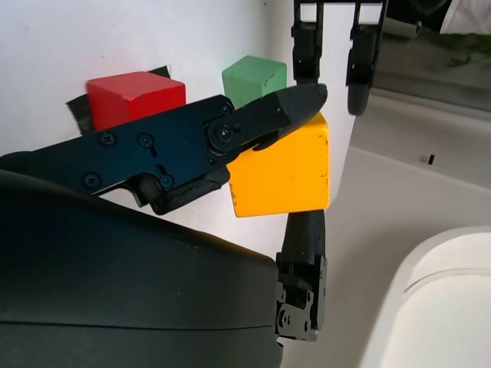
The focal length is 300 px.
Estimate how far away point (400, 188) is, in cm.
124.4
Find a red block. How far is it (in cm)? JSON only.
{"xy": [121, 99], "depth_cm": 17.4}
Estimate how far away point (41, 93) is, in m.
0.175
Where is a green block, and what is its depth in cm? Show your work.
Location: (255, 77)
Endpoints: (224, 89), (284, 63)
Apparent size = √((284 - 224)² + (89 - 63)²) = 65 px
Real size ≈ 6.7 cm
Depth = focal length · real size / apparent size = 300 · 6.7 / 65 = 30.9 cm
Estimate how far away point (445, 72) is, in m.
2.399
